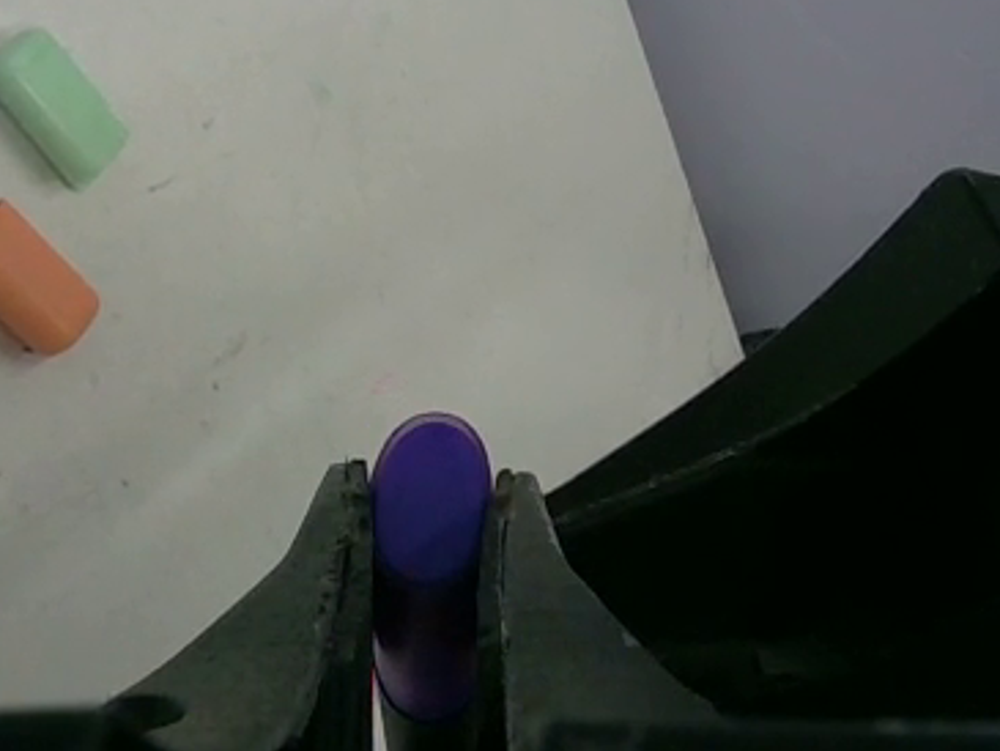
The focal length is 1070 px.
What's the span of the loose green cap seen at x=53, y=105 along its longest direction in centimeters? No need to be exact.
about 4 cm

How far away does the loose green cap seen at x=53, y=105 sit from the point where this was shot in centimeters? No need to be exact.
about 29 cm

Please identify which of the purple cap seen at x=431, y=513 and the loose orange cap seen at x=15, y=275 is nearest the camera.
the purple cap

